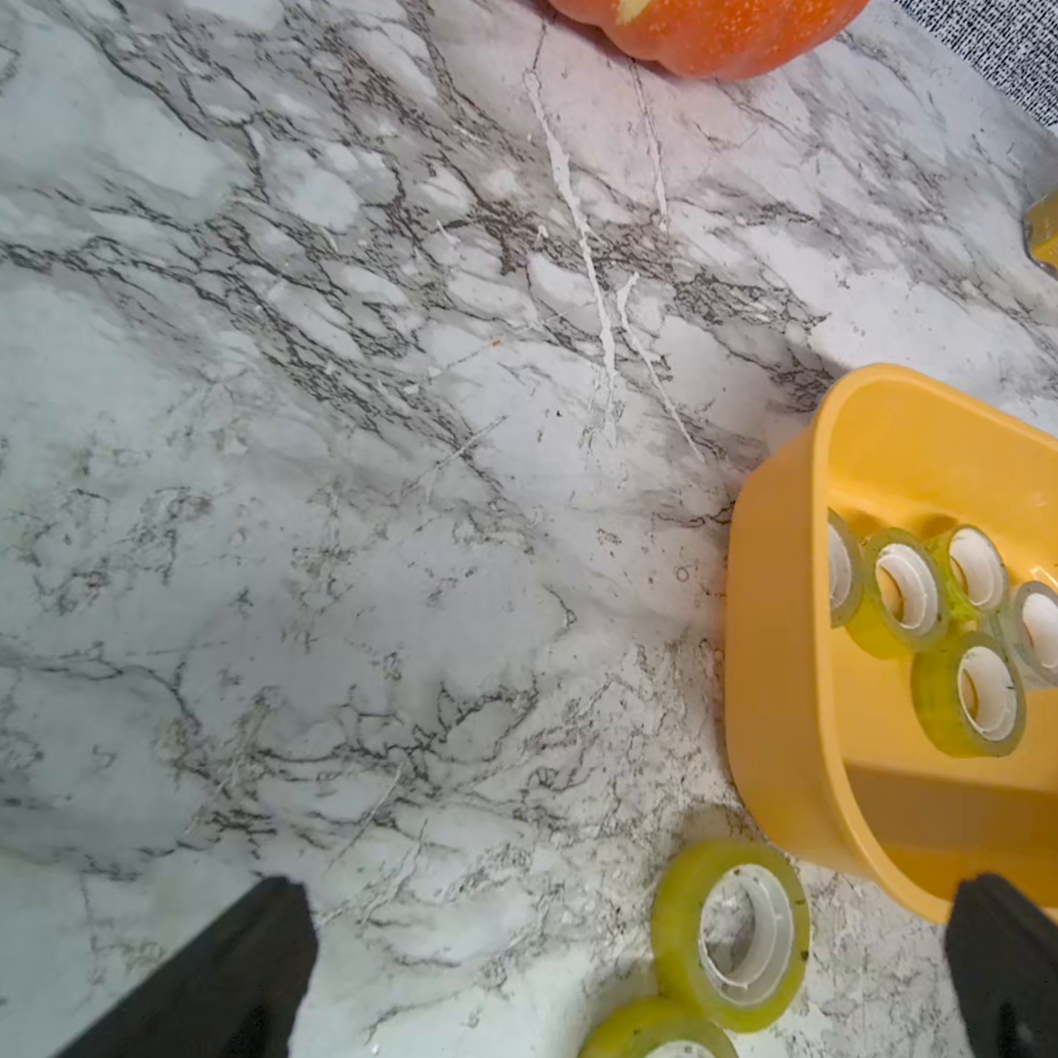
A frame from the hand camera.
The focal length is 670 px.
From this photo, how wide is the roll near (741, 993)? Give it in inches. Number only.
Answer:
2
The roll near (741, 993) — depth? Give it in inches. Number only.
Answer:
8
